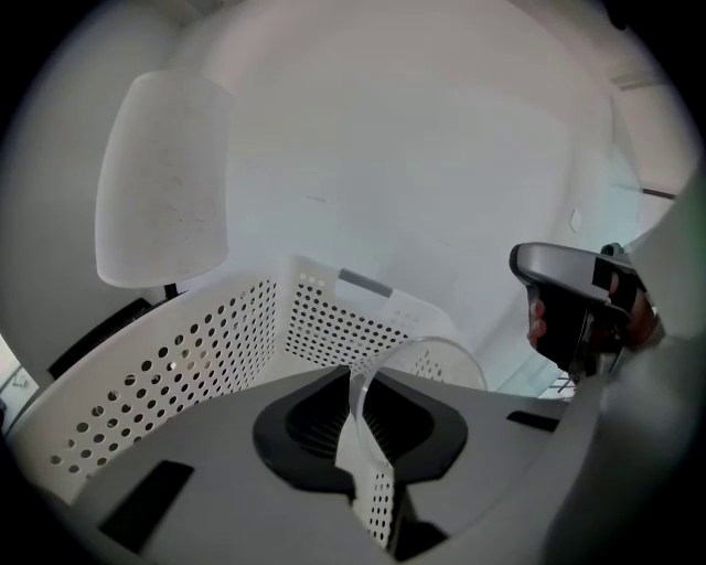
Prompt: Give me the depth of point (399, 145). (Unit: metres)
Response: 0.397m

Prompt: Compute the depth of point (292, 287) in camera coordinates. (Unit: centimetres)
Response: 25.3cm

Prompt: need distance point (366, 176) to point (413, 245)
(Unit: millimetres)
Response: 261mm

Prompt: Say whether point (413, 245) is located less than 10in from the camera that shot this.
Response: nope

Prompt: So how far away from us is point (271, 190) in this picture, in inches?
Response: 18.6in

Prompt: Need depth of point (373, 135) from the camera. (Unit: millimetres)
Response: 390mm

